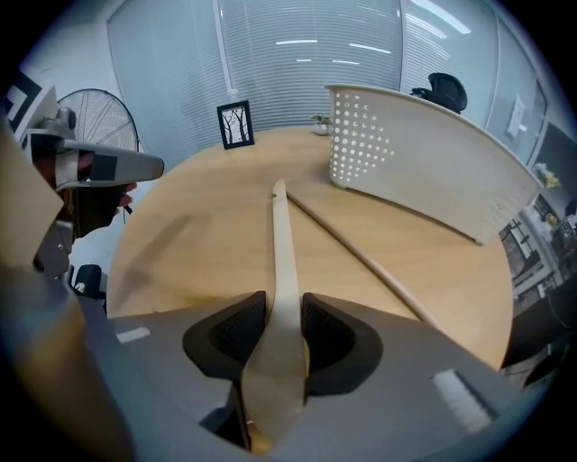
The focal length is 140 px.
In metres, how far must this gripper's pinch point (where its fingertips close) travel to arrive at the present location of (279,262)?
0.028

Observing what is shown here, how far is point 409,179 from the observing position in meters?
0.134

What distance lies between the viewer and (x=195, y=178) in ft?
0.970

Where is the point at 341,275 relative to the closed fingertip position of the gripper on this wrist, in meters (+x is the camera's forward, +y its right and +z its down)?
(0.011, 0.058, -0.009)

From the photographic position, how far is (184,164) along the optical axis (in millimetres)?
398

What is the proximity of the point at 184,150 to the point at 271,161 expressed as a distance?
1.165 m

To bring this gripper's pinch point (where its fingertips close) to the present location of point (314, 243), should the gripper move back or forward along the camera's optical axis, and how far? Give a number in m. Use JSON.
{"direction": "forward", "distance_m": 0.038}

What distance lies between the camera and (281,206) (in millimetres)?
173

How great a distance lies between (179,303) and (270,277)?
0.319ft

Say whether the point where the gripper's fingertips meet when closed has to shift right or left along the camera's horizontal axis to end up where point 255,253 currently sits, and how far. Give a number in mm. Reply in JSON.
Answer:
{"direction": "left", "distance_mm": 25}

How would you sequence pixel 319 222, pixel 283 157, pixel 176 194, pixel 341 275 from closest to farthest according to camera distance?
pixel 341 275 → pixel 319 222 → pixel 176 194 → pixel 283 157

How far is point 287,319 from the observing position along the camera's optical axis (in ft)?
0.316

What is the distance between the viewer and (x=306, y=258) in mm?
133

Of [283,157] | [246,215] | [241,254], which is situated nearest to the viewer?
[241,254]

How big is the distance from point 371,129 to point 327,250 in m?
0.150

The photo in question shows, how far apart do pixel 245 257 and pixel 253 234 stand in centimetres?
3.2

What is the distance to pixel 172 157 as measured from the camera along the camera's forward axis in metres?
0.968

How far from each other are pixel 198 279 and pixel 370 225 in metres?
0.206

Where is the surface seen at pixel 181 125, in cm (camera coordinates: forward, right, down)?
(76.0, -81.6, -80.5)

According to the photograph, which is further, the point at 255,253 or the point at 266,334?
the point at 255,253

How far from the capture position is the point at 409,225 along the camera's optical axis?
0.148m

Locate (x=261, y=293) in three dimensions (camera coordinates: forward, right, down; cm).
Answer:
(9.9, -1.8, 5.0)

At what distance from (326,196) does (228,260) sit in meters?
0.159

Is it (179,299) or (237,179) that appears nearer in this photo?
(179,299)

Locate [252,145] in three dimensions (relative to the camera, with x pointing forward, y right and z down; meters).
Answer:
(0.421, -0.113, -0.285)

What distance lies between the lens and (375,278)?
11.1 centimetres

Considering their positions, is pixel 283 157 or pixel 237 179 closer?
pixel 237 179
